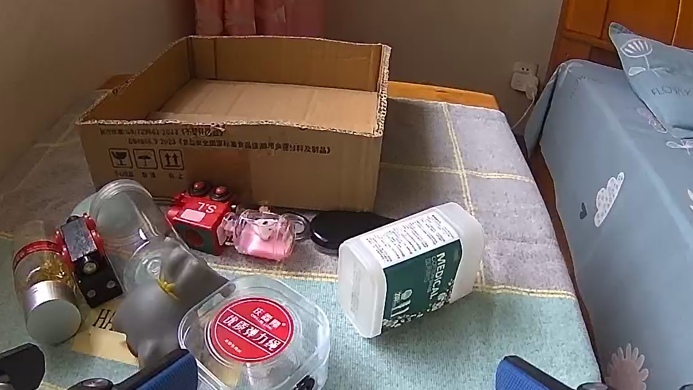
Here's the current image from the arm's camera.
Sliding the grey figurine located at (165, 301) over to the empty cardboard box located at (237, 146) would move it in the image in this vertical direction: up.
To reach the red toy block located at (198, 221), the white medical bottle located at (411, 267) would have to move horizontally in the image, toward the left.
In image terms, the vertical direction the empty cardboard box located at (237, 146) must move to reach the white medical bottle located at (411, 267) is down.
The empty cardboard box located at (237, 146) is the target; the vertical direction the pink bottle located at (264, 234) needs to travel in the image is up.
